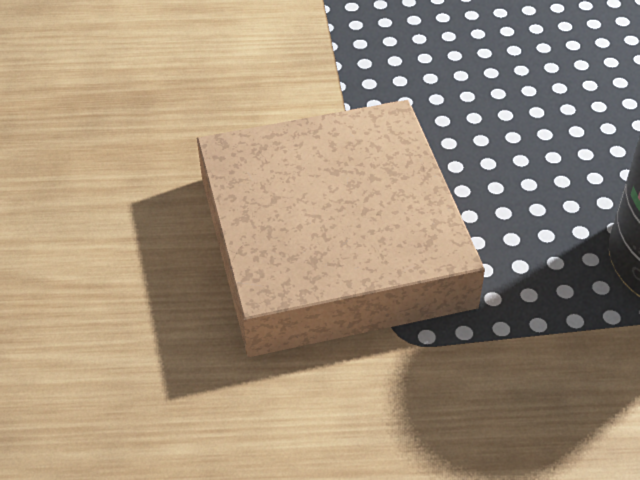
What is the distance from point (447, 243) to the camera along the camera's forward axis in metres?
0.498

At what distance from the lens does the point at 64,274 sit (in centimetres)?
52.8

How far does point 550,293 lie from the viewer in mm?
518

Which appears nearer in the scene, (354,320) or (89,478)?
(89,478)

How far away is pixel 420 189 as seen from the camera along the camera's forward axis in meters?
0.520

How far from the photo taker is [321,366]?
1.616ft

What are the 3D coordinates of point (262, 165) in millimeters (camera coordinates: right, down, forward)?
(-28, -36, 531)

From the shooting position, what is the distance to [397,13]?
654 mm

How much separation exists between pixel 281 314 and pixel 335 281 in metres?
0.029

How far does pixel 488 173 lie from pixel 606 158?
64 mm

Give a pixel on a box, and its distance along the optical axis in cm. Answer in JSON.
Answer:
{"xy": [336, 227], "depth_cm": 50.5}

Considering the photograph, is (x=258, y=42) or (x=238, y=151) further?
(x=258, y=42)

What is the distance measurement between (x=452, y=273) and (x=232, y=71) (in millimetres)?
206

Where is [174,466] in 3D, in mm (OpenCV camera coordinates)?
(-61, 95, 461)

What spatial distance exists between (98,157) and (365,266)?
0.173m

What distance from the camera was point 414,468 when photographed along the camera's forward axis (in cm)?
45.9

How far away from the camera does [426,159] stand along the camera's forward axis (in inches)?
20.98

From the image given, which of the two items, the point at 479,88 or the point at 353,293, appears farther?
the point at 479,88
